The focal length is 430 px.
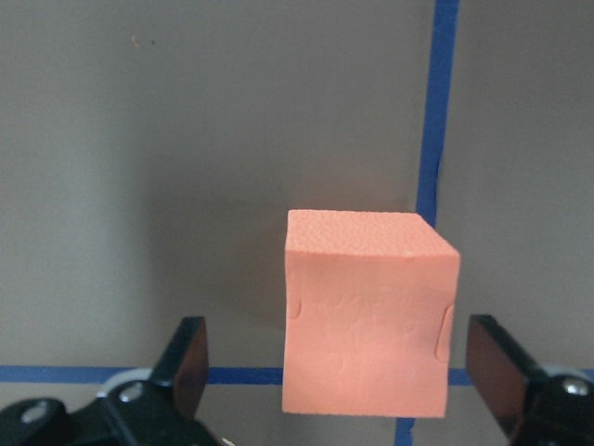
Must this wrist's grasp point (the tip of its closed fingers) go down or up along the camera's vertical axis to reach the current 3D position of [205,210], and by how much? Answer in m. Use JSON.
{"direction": "up", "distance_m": 0.044}

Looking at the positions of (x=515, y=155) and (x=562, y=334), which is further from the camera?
(x=562, y=334)

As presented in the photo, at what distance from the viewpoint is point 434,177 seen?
20.0 centimetres

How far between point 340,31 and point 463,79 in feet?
0.188

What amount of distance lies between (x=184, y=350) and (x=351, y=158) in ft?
0.373

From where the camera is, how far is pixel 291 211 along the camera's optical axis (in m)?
0.200

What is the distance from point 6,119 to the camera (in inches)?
7.59

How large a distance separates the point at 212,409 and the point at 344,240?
0.446 feet

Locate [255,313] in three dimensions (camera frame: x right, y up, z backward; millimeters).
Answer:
(-25, -46, -217)

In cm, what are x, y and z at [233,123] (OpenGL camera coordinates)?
(-3.2, 4.4, -19.3)

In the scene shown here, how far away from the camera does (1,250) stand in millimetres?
209

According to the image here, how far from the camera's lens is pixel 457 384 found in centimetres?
22.8

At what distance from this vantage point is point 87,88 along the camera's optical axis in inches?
7.45

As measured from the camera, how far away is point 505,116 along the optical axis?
19.2cm

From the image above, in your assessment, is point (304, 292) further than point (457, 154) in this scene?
No

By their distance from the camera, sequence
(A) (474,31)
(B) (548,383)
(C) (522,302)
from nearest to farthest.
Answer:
(B) (548,383) < (A) (474,31) < (C) (522,302)

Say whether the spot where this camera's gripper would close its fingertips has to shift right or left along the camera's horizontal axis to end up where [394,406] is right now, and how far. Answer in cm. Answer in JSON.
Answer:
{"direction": "right", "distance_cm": 2.1}

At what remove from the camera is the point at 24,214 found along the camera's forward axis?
0.204m

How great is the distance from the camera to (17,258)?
0.689 feet

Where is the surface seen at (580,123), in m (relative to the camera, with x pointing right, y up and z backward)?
(0.123, 0.044, -0.193)

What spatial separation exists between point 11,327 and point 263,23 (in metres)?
0.193

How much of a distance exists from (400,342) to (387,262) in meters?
0.030

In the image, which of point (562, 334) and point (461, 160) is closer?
point (461, 160)

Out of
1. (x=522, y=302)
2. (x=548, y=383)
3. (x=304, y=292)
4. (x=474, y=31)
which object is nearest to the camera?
(x=548, y=383)

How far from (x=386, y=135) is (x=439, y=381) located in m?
0.104

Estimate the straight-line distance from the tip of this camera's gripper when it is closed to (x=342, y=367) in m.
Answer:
0.014

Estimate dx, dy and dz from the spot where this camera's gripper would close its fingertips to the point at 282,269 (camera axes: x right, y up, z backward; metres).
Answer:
(-0.022, 0.015, -0.052)
